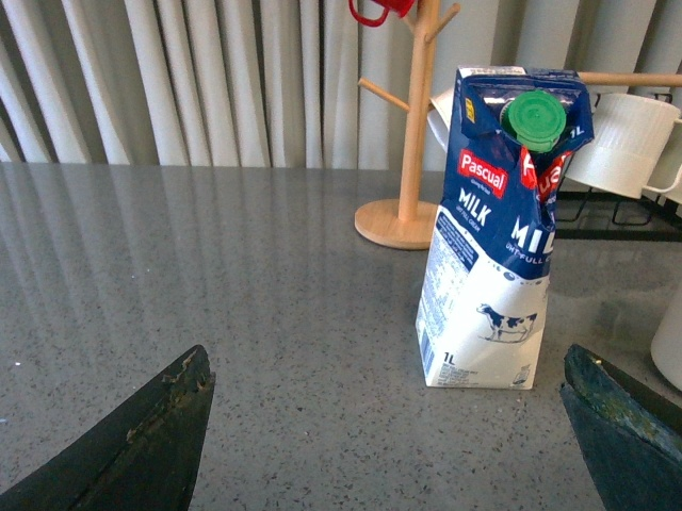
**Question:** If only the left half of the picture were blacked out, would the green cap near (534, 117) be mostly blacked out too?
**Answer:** no

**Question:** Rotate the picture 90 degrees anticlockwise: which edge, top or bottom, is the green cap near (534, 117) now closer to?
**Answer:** top

